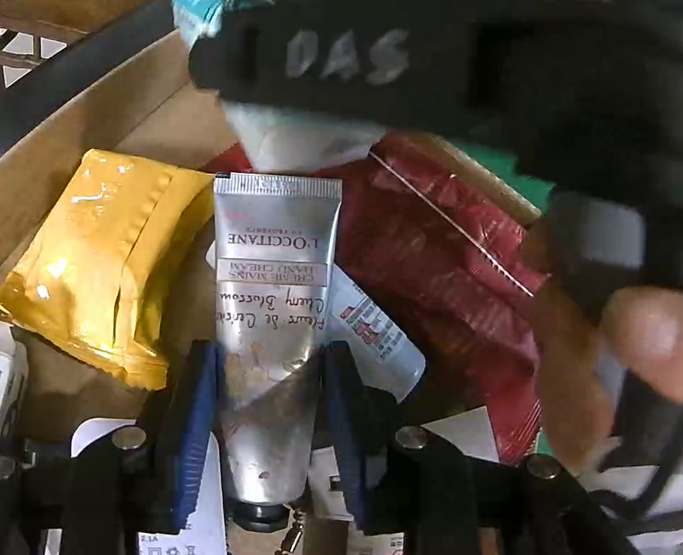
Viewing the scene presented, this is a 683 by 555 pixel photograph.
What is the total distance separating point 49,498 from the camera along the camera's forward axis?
0.194 ft

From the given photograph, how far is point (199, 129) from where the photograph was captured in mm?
192

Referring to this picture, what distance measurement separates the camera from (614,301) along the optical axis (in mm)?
64

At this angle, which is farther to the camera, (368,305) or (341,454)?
(368,305)

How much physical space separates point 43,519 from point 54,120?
5.10 inches

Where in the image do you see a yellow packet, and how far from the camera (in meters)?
(101, 260), 0.119 meters

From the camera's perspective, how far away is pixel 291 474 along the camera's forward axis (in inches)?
4.35

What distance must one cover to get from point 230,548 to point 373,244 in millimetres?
115

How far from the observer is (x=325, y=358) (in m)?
0.119

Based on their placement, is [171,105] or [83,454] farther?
[171,105]

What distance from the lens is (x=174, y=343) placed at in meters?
0.142

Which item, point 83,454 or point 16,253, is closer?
point 83,454

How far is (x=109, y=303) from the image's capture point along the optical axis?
0.383 ft

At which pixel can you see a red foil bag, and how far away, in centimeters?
[436,253], 15.7 centimeters

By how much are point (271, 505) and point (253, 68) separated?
4.17 inches

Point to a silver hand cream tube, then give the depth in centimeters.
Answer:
[272, 303], 12.1 centimeters

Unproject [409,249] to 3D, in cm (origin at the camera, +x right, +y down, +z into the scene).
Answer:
(2.5, -1.0, 15.7)

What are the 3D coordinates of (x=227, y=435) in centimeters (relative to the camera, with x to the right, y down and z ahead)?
(-2.9, 4.3, 10.9)

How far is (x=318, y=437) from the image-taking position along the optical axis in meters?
0.126

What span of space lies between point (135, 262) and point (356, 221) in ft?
0.259
